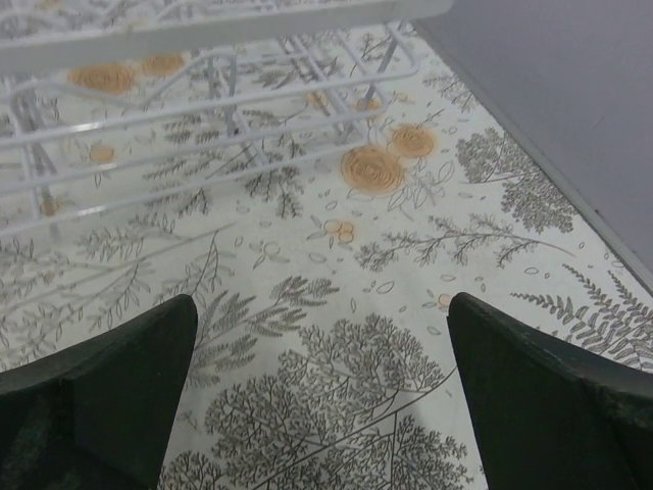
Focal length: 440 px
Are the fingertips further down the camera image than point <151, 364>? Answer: No.
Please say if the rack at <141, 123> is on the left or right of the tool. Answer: My answer: left.
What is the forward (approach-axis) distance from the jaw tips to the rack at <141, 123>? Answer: 145 millimeters more.
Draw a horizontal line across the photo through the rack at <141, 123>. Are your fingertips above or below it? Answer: The fingertips appear below the rack at <141, 123> in the photo.
